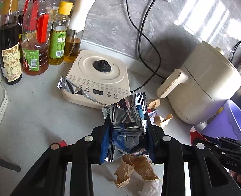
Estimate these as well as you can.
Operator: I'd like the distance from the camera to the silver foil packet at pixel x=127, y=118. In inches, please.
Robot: 4.0 inches
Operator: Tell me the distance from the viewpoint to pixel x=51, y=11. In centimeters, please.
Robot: 16.8 centimeters
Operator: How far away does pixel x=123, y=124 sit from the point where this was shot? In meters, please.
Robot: 0.102 meters
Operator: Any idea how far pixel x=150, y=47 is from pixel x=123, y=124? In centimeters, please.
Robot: 37.4 centimeters
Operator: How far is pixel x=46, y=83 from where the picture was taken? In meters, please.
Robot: 0.246 meters
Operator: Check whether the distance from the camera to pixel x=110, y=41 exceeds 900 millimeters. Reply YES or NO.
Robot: NO
